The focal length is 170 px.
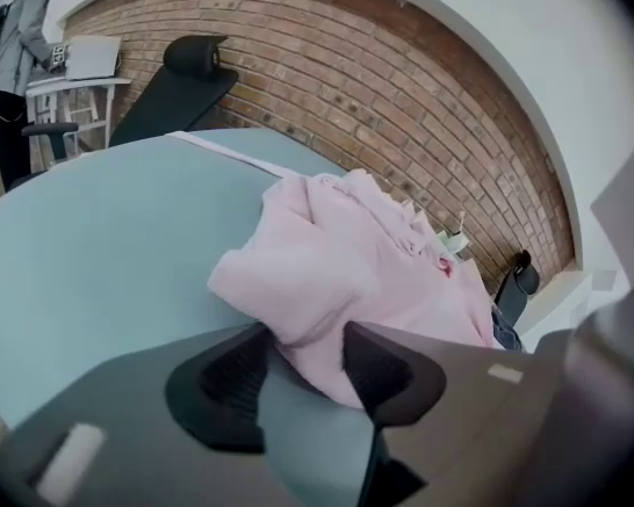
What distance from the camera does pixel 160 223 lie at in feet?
0.393

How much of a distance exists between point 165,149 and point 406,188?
0.757 metres

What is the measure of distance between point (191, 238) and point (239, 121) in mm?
707

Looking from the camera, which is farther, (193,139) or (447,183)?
(447,183)

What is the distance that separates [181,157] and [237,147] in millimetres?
134

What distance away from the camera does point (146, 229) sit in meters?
0.109

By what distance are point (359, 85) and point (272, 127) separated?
0.358 metres

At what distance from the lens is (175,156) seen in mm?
180

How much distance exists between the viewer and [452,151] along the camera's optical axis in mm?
520

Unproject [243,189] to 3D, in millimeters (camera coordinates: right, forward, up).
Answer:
(-97, 209, 84)

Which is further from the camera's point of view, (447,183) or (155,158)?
(447,183)

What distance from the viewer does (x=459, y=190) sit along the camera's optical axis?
602mm

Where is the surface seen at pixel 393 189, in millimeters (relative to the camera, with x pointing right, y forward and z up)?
(310, 654, 253)

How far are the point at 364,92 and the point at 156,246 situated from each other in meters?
0.716

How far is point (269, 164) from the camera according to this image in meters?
0.288

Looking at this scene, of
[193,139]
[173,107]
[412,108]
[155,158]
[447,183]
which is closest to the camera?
[155,158]

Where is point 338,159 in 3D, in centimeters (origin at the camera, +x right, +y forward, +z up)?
(8.7, 61.7, 36.0)

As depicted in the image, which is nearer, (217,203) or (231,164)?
(217,203)

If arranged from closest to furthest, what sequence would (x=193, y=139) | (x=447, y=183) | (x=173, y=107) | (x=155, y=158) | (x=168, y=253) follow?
(x=168, y=253) < (x=155, y=158) < (x=193, y=139) < (x=173, y=107) < (x=447, y=183)

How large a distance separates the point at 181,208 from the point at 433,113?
783 mm

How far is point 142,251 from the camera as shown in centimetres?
9.7

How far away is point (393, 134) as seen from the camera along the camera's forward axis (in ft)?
1.736

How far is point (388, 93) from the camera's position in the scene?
0.446 metres
